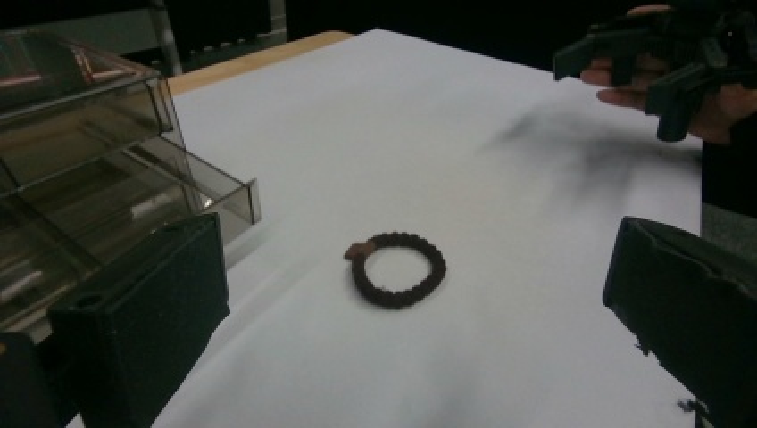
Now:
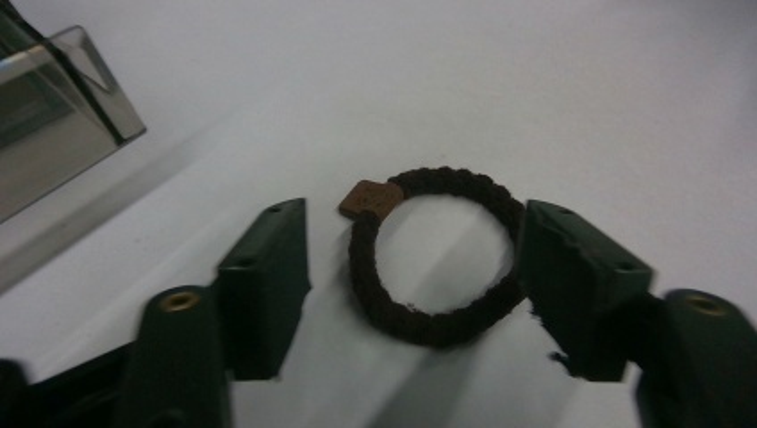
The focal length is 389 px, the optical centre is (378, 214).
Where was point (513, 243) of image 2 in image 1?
[432, 263]
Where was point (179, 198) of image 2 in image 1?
[262, 258]
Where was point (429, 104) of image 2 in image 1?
[384, 206]
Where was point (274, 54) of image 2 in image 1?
[299, 189]
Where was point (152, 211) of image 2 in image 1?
[249, 264]
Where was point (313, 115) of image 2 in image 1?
[324, 216]
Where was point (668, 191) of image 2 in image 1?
[511, 235]
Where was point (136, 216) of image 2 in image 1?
[242, 267]
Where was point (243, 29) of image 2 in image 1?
[280, 178]
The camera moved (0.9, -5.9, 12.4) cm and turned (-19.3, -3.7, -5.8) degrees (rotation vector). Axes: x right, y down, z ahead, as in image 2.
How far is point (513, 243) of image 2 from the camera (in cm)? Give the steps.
In image 1: (432, 263)
Lens distortion: small
With the camera's turn undone = (432, 263) rotated by (19.3, 3.7, 5.8) degrees = (460, 137)
Disparity in y = 137 - 243 = -106 px
Pixels from centre = 137 - 214 = -77 px
Depth = (focal length * move down - pixels from centre * move ahead) / disparity = (389 * (-5.9) - (-77) * 12.4) / (-106) = (-2295.1 - (-954.8)) / (-106) = -1340.3 / (-106) = 12.6 cm
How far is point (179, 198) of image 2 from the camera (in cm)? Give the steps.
In image 1: (262, 258)
Lens distortion: small
With the camera's turn undone = (262, 258) rotated by (19.3, 3.7, 5.8) degrees = (289, 115)
Disparity in x = 289 - 179 = 110 px
Pixels from centre = 289 - 378 = -89 px
Depth = (focal length * move right - pixels from centre * move ahead) / disparity = (389 * 0.9 - (-89) * 12.4) / 110 = (350.1 - (-1103.6)) / 110 = 1453.7 / 110 = 13.2 cm
